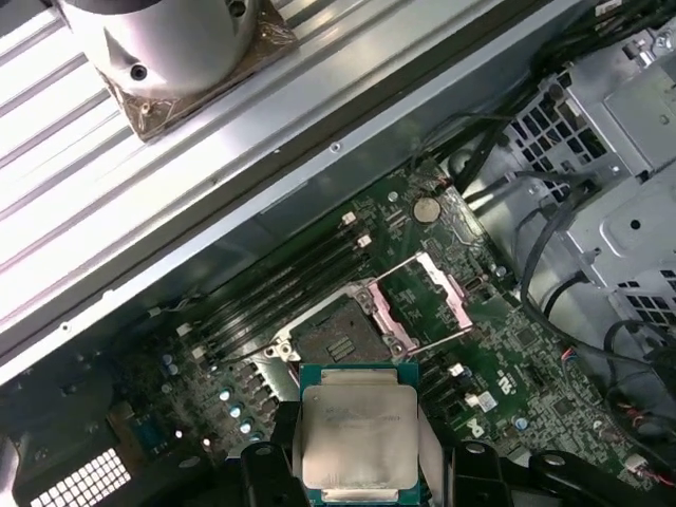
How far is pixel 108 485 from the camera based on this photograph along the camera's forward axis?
0.846ft

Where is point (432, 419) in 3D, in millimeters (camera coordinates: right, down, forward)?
(32, 53, 137)

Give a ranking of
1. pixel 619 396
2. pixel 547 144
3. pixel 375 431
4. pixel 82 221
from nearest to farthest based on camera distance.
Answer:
pixel 375 431 < pixel 547 144 < pixel 619 396 < pixel 82 221

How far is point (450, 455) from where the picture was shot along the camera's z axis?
113mm

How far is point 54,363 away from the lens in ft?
0.76

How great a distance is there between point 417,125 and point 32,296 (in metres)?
0.34

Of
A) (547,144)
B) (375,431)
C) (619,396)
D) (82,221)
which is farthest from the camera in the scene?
(82,221)

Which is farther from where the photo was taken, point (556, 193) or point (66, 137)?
point (66, 137)

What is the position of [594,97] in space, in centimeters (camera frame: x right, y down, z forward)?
(15.5, -9.6, 24.9)

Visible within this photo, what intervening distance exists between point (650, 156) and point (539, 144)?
3.01 inches

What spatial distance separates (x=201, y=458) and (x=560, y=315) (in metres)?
0.31

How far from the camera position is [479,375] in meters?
0.32

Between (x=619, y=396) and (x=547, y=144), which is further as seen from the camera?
(x=619, y=396)

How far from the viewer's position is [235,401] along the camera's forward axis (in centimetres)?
31.8

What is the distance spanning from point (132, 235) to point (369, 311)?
21.0 cm

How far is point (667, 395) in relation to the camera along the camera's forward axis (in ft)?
0.98

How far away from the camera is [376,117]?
0.18m

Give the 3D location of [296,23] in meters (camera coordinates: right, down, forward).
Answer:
(-0.034, -0.205, 0.364)

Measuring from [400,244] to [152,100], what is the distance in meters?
0.24

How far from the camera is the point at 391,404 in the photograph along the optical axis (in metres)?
0.15

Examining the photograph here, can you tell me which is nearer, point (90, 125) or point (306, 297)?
point (306, 297)

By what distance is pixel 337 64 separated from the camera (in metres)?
0.36

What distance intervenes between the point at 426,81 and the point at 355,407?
0.14 m
